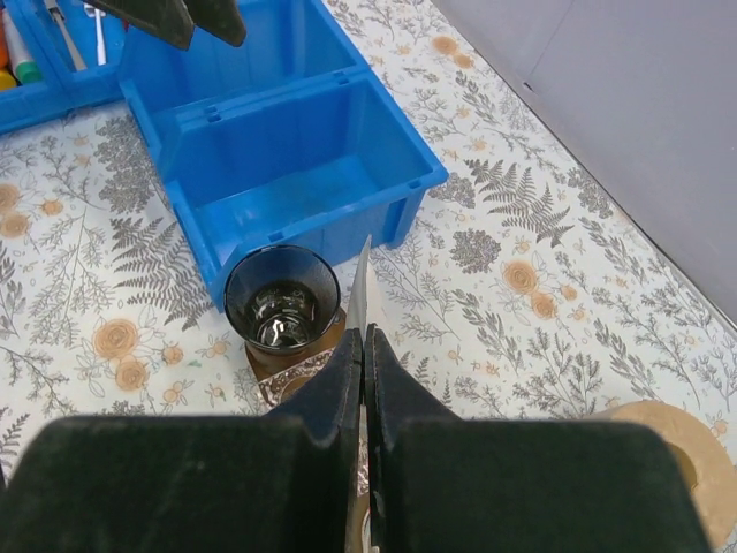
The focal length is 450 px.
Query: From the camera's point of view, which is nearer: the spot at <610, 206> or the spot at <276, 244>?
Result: The closer one is the spot at <276, 244>.
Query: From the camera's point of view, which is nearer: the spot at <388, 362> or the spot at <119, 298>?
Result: The closer one is the spot at <388, 362>.
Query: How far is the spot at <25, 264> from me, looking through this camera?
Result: 45.2 cm, roughly.
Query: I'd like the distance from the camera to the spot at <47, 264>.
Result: Somewhere near 45.5 cm.
